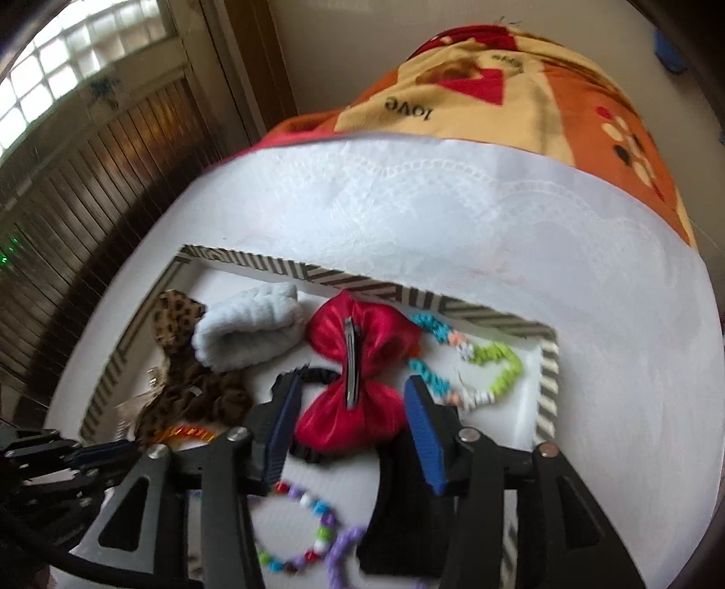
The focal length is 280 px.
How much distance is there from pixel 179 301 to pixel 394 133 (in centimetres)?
25.2

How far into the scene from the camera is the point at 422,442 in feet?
0.283

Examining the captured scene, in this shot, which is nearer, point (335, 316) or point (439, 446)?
point (439, 446)

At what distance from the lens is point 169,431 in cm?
16.5

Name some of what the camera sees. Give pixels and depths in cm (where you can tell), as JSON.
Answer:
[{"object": "red satin bow", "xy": [358, 362], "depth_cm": 15.9}, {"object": "turquoise-green bracelet", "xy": [476, 358]}]

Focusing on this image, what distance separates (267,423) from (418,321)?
0.436ft

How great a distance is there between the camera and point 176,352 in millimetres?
189

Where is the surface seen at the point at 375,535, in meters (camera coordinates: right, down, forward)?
(0.012, 0.110, 0.102)

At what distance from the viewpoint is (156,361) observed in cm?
20.9

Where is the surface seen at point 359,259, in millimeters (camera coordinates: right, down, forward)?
(7, -39, 219)

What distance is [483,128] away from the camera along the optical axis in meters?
0.208

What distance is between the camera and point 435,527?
0.091m

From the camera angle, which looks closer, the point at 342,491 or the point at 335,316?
the point at 342,491

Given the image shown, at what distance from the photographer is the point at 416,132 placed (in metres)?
0.233

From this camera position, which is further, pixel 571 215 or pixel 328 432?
pixel 571 215

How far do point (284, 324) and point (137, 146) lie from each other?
45.4 cm

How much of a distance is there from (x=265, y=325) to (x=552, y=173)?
27.2cm

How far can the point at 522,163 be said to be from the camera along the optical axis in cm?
18.7
